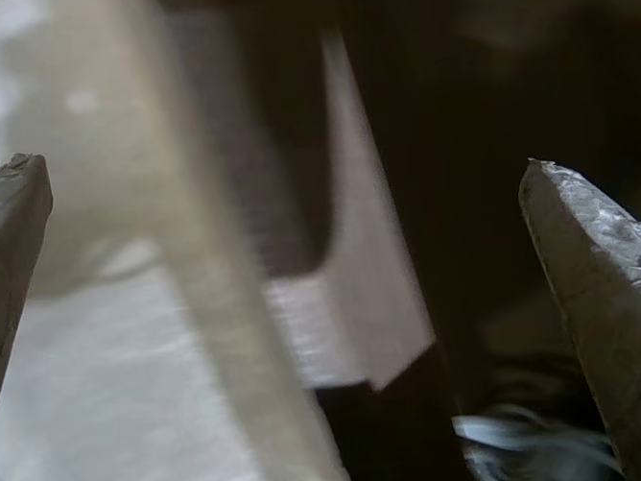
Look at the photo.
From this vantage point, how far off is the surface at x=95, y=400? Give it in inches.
approx. 21.9 inches
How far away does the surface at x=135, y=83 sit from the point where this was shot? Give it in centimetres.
approx. 48.6 centimetres
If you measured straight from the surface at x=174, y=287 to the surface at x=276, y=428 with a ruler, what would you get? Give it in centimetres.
approx. 18.5 centimetres
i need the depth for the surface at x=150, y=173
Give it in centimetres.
approx. 51.1 centimetres
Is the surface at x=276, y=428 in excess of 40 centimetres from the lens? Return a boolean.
true
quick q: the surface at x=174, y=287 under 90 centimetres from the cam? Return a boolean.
true
